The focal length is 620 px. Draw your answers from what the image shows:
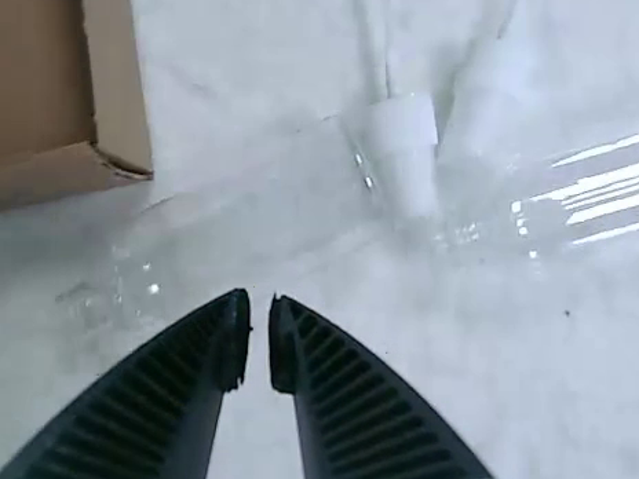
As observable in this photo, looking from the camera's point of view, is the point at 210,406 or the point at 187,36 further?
the point at 187,36

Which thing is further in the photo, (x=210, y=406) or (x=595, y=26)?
(x=595, y=26)

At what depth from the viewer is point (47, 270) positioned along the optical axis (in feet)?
0.788

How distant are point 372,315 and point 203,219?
74mm

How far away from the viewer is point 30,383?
0.772 ft

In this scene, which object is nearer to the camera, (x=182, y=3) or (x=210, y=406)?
(x=210, y=406)

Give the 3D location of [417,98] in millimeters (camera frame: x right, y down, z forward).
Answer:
(37, -53, 235)

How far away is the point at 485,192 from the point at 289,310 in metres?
0.121

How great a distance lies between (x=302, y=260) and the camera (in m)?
0.233

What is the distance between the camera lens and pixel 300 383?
0.374 ft

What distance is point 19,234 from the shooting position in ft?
0.798

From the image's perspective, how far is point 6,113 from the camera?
0.804 feet

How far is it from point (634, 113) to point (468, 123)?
0.058 m

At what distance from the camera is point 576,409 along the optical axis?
0.724ft

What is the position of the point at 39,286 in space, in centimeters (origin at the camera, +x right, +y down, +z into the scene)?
(-11.0, 1.9, 23.9)

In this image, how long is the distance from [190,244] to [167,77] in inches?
2.69

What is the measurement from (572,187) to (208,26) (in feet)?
0.497

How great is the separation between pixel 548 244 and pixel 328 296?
8.1cm

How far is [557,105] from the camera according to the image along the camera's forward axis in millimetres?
232

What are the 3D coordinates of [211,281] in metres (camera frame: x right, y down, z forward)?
(-0.041, 0.016, 0.235)

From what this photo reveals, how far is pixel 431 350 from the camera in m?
0.227
